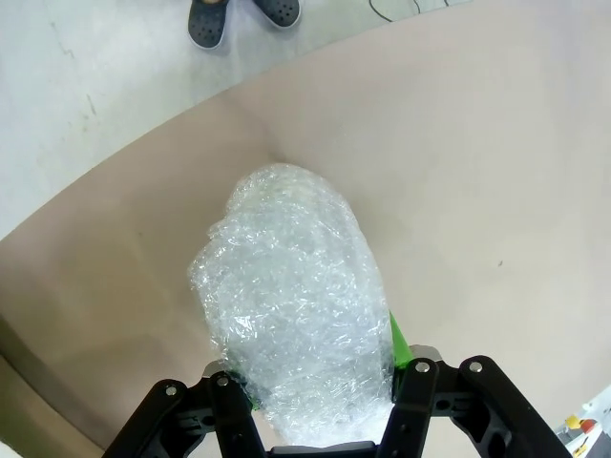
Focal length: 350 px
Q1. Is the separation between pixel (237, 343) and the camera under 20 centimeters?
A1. Yes.

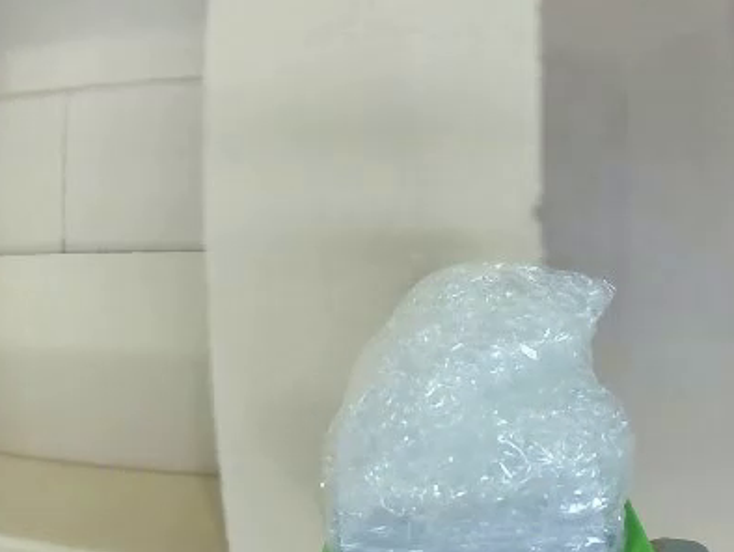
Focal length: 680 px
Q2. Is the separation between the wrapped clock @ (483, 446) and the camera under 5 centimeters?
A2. No.

